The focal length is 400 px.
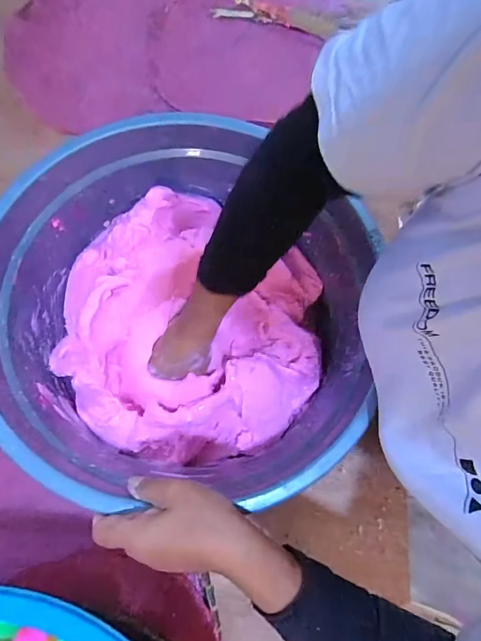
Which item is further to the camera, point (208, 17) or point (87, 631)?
point (208, 17)

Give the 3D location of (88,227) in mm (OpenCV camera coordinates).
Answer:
(-197, -120, 515)

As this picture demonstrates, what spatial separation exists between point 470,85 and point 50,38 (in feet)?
2.43

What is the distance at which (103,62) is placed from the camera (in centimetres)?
66.5

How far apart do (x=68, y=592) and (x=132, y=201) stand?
0.47 meters

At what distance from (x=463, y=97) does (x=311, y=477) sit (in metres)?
0.29

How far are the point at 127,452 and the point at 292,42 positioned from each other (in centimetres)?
68.8

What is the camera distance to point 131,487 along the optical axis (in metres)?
0.34

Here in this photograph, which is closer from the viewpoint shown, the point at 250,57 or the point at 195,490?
the point at 195,490

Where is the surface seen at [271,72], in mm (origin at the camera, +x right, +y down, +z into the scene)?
(52, -416, 668)

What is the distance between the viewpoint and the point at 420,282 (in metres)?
0.25

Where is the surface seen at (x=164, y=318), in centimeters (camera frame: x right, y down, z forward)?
(-9.2, -0.3, 48.1)

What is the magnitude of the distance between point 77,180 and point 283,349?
1.000ft

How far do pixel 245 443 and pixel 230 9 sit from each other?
2.295ft

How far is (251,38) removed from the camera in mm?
674

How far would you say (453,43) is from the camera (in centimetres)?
16.9

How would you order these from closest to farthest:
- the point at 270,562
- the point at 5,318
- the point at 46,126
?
the point at 270,562
the point at 5,318
the point at 46,126

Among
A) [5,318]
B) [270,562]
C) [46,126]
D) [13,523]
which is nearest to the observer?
[270,562]

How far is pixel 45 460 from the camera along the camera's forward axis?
342 millimetres

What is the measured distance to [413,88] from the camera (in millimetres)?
188

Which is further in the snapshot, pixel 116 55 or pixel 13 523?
pixel 116 55

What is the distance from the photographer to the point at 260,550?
29.7cm

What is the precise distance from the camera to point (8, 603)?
316 mm
